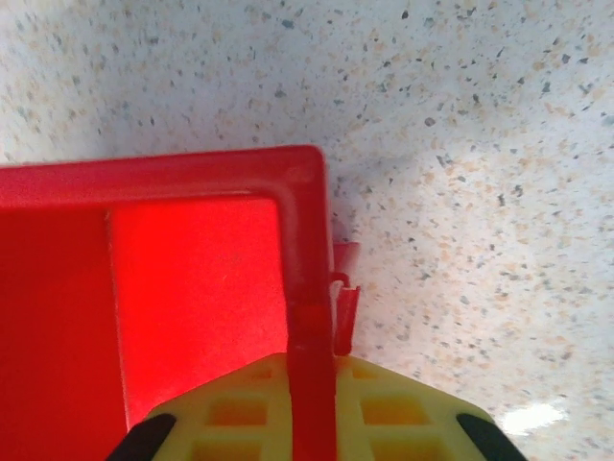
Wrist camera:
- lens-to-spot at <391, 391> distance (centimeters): 7.1
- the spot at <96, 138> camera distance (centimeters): 16.6
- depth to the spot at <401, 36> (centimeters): 13.9
